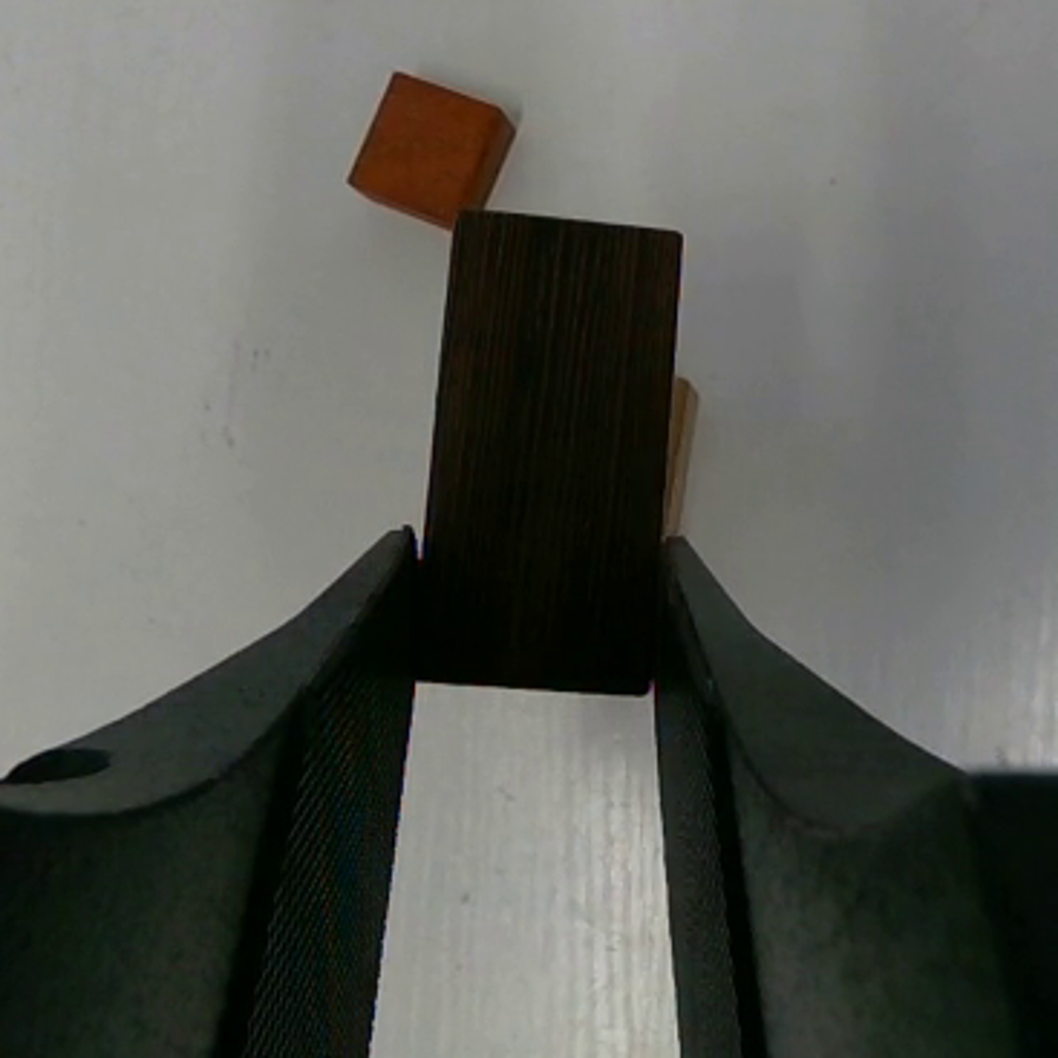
A gripper closing on the reddish-brown cube at [430, 148] needs an opening of about 32 mm.
The estimated length of the dark brown cuboid at [552, 436] is 58 mm.
Width-wise, the dark brown cuboid at [552, 436] comes in at 29 mm.
The camera sees the reddish-brown cube at [430, 148] at a depth of 265 mm.
